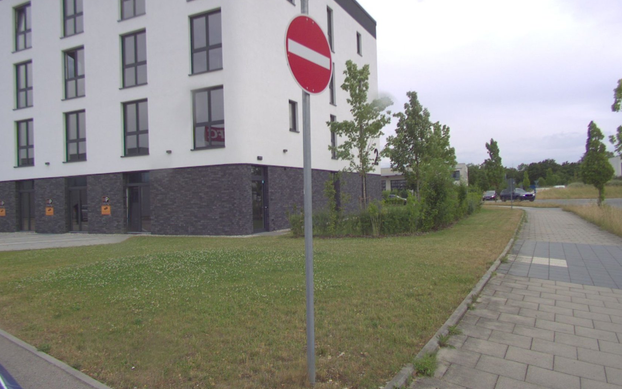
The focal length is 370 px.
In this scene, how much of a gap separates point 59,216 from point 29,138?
512cm

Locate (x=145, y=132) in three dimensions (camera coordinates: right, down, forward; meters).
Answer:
(-7.66, -2.76, 16.61)

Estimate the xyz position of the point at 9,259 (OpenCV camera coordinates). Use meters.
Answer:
(-9.04, 1.89, 10.57)

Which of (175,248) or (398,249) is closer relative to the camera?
(398,249)

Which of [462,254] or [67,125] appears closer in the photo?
[462,254]

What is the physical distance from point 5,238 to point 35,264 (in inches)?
455

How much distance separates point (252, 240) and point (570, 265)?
9.21m

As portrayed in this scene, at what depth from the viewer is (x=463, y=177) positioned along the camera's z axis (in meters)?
20.9

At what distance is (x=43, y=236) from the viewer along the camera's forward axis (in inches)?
697

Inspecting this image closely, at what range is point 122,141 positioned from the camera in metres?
17.1

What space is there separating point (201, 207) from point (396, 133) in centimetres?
1072

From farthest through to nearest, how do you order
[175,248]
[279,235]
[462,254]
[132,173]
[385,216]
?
[132,173], [279,235], [385,216], [175,248], [462,254]

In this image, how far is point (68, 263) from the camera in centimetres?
918

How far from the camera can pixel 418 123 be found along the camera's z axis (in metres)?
19.7

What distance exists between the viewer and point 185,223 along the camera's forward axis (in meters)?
15.7

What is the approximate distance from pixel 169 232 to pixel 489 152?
4111cm

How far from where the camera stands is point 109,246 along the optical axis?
41.1ft

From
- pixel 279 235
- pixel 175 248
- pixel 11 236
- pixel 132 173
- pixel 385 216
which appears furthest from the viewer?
pixel 11 236

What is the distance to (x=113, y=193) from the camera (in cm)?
1714

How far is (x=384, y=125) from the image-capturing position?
1328cm

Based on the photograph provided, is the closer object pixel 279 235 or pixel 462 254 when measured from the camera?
pixel 462 254

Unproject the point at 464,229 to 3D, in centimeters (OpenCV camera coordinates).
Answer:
(575, 126, 1431)

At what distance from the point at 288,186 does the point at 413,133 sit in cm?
698
